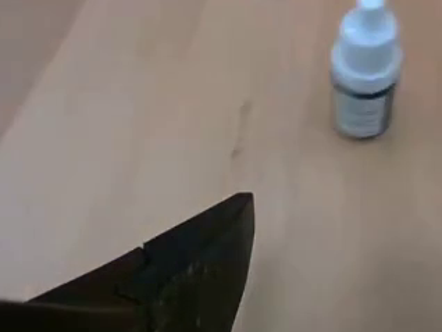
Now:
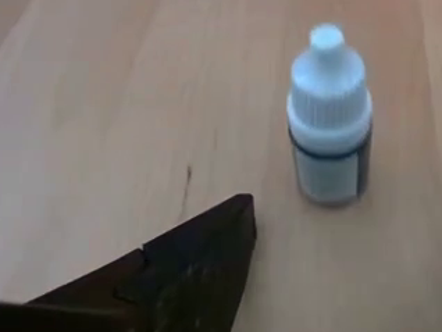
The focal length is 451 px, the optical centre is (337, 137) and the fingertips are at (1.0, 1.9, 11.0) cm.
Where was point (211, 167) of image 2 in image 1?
[263, 106]
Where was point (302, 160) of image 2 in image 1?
[339, 98]
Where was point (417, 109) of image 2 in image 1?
[437, 68]
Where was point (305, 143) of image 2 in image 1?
[344, 83]
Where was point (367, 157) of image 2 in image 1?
[392, 101]
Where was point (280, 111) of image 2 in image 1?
[322, 62]
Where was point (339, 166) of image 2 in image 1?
[370, 103]
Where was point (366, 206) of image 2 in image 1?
[388, 145]
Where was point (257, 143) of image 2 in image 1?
[302, 87]
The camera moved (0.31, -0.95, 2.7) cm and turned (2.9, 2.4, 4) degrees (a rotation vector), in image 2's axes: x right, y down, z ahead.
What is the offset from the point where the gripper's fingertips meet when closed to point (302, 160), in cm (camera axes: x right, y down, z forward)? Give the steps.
Same point in image 1: (339, 98)
Lens distortion: small
Corrected for the turn = (339, 98) rotated by (-2.9, -2.4, -4) degrees = (318, 121)
Disparity in y = 121 - 160 = -39 px
Pixels from centre = 121 - 137 = -16 px
Depth = (focal length * move down - pixels from centre * move ahead) / disparity = (451 * (-0.95) - (-16) * 2.7) / (-39) = (-428.45 - (-43.2)) / (-39) = -385.25 / (-39) = 9.9 cm
Right of the camera = (x - centre x) * depth / focal length = (302 - 337) * 9.9 / 451 = -0.8 cm
Down from the camera = (y - centre y) * depth / focal length = (160 - 137) * 9.9 / 451 = 0.5 cm
From the fingertips = (right, down, depth) - fingertips = (-0.8, 0.5, 9.9) - (1.0, 1.9, 11.0) = (-1.8, -1.4, -1.1) cm
Between the fingers? maybe
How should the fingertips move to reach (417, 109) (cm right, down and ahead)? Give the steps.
Same point in image 1: (437, 68)
Lens distortion: small
Corrected for the turn = (437, 68) rotated by (-2.9, -2.4, -4) degrees = (413, 86)
Disparity in y = 86 - 109 = -23 px
Pixels from centre = 86 - 137 = -51 px
Depth = (focal length * move down - pixels from centre * move ahead) / disparity = (451 * (-0.95) - (-51) * 2.7) / (-23) = (-428.45 - (-137.7)) / (-23) = -290.75 / (-23) = 12.6 cm
Right of the camera = (x - centre x) * depth / focal length = (417 - 337) * 12.6 / 451 = 2.2 cm
Down from the camera = (y - centre y) * depth / focal length = (109 - 137) * 12.6 / 451 = -0.8 cm
From the fingertips = (right, down, depth) - fingertips = (2.2, -0.8, 12.6) - (1.0, 1.9, 11.0) = (1.2, -2.7, 1.6) cm
Between the fingers? no
